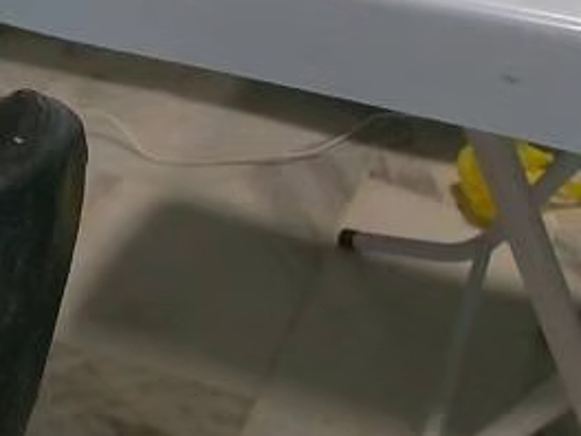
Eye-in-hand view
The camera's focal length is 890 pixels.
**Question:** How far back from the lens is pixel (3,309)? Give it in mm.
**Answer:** 77 millimetres.

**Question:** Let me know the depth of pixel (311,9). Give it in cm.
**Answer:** 25.6 centimetres.

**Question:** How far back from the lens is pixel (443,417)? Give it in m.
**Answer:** 0.977 metres.

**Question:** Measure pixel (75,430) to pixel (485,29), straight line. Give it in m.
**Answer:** 0.850 metres.

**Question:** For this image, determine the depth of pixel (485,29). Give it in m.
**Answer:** 0.240 metres.

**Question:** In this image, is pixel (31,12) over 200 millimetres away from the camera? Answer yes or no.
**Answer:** Yes.

